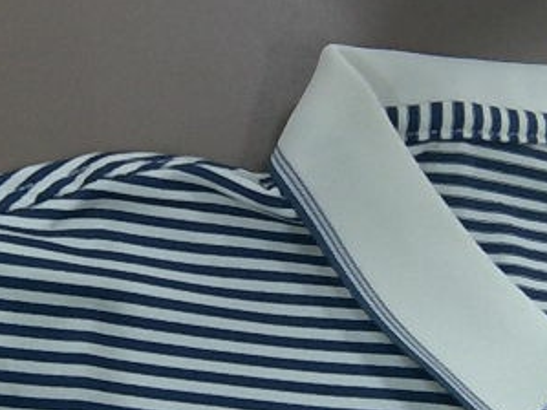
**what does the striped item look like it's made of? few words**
Soft knit fabric

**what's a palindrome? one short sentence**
A palindrome is a word or phrase that reads the same forwards and backwards, like "level".

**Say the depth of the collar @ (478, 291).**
25.1 cm

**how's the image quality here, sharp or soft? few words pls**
A bit soft and low-res

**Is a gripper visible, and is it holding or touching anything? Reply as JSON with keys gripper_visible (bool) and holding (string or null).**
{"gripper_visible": false, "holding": null}

